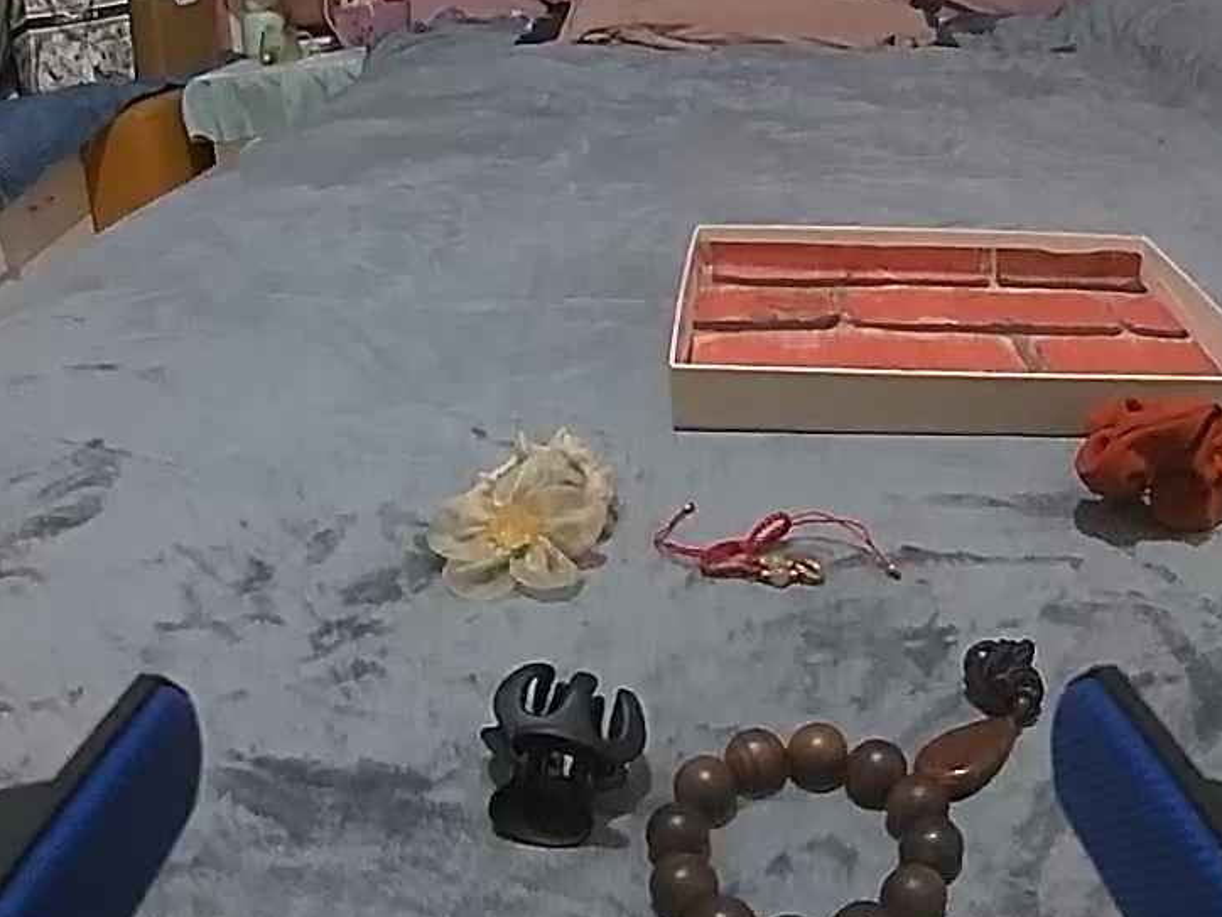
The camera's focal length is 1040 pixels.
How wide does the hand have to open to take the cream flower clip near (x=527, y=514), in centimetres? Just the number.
8
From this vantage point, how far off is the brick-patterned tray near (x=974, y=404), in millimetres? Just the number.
499
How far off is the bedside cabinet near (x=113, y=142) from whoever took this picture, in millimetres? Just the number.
1931
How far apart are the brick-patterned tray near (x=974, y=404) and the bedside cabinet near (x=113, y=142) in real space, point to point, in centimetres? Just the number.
194
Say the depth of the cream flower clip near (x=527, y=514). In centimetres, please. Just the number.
42
